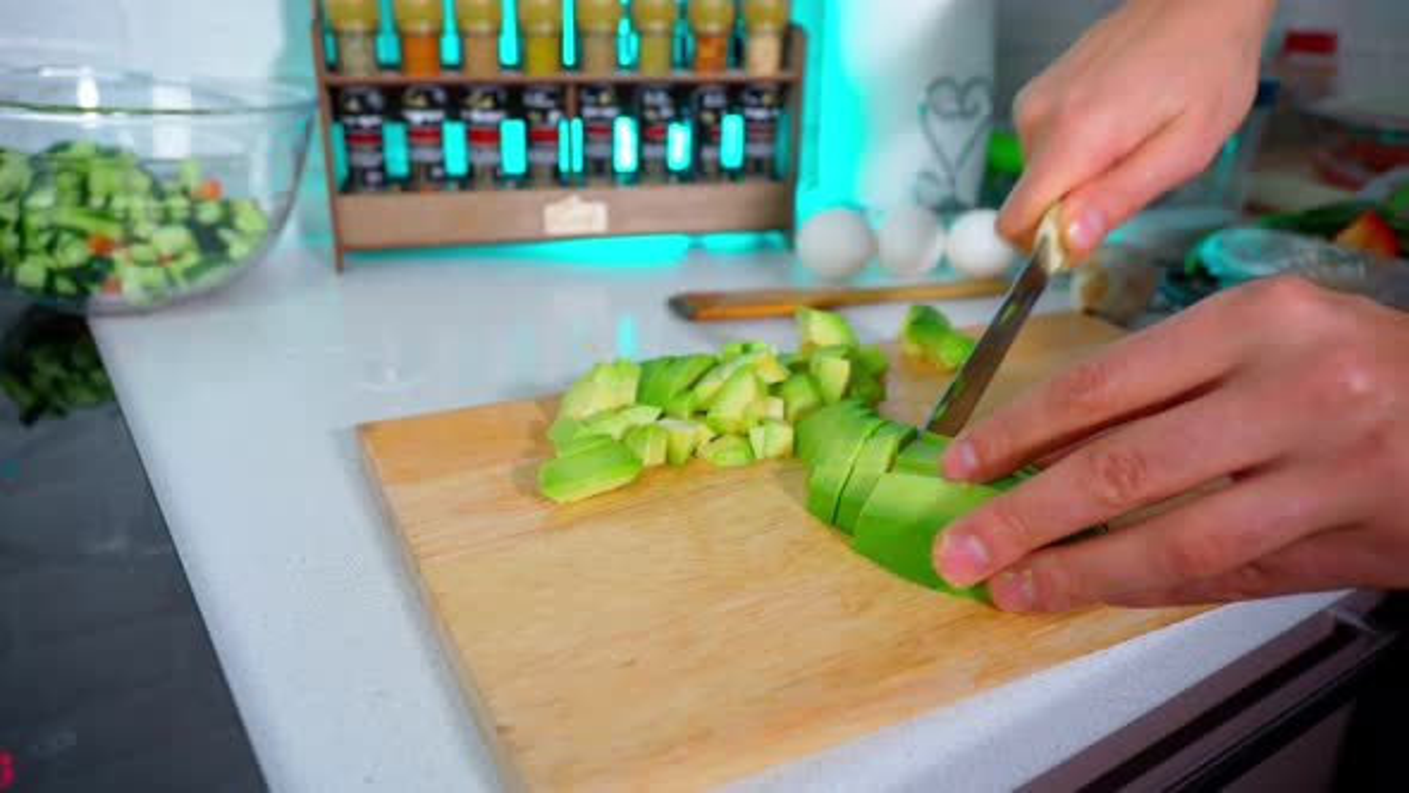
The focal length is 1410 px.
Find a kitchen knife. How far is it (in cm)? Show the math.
Location: (1001, 330)
Opposite edges: (939, 433), (1059, 204)
Size in pixels = √((1059 − 939)² + (433 − 204)²) = 259 px
Real size ≈ 11.4 cm
Distance = focal length × real size ÷ size in pixels = 1410 × 11.4 ÷ 259 = 62.1 cm
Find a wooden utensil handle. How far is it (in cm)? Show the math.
Location: (817, 299)
Opposite edges: (672, 309), (1006, 287)
Size in pixels = √((1006 − 672)² + (309 − 287)²) = 335 px
Real size ≈ 20.2 cm
Distance = focal length × real size ÷ size in pixels = 1410 × 20.2 ÷ 335 = 85.0 cm
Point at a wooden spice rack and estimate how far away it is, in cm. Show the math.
Location: (557, 199)
Opposite edges: (328, 189), (796, 166)
Size in pixels = √((796 − 328)² + (189 − 166)²) = 469 px
Real size ≈ 30.2 cm
Distance = focal length × real size ÷ size in pixels = 1410 × 30.2 ÷ 469 = 90.8 cm
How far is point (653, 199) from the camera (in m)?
0.927
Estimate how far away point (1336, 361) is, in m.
0.469
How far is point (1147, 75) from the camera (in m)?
0.607
